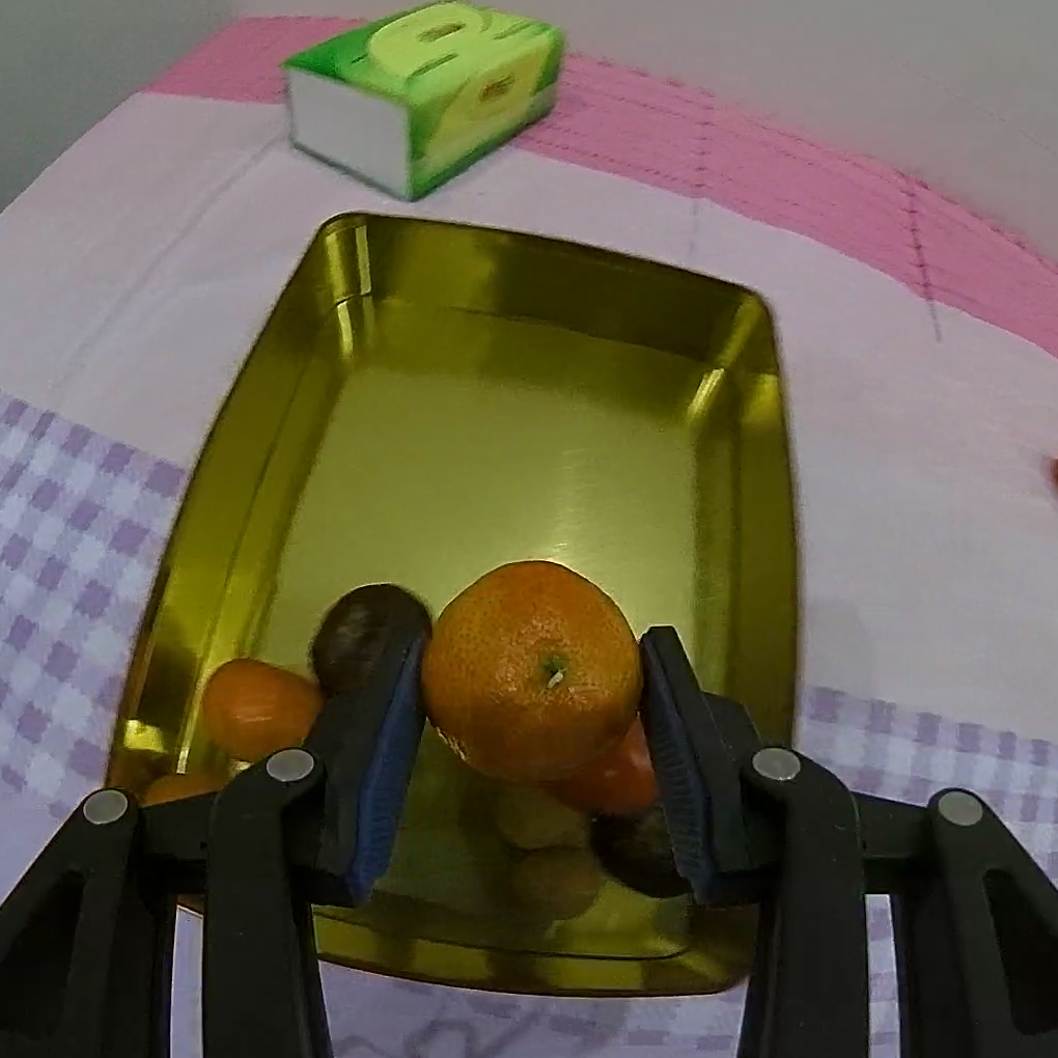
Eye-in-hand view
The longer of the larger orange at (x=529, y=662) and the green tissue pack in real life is the green tissue pack.
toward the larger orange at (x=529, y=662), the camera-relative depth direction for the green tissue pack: closer
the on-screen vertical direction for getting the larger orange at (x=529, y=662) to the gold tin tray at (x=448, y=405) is up
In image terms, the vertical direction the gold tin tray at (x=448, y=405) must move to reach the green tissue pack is up.
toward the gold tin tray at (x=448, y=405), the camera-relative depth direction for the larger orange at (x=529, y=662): farther
